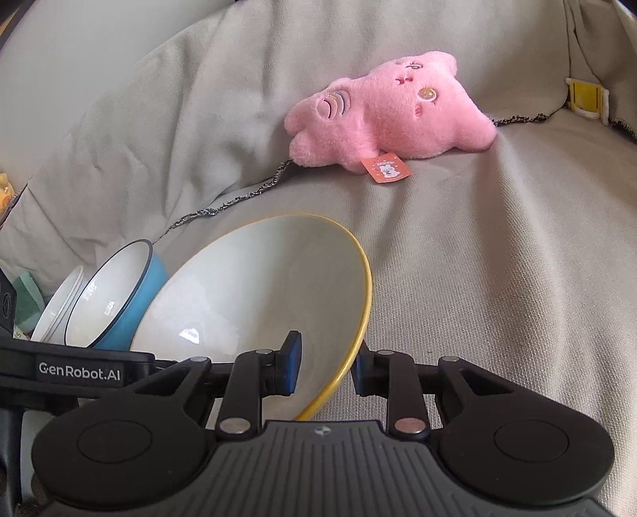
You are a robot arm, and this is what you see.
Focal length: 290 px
Which sits in front relative to the camera, the surface at (373, 20) or the surface at (230, 175)?
Answer:
The surface at (373, 20)
Q: distance between the surface at (315, 111) and the surface at (555, 390)? I need it in cm.
Answer:
About 34.5cm
What's the distance to the surface at (499, 490) from the camera position? I need it in cm.
Answer:
About 3.4cm
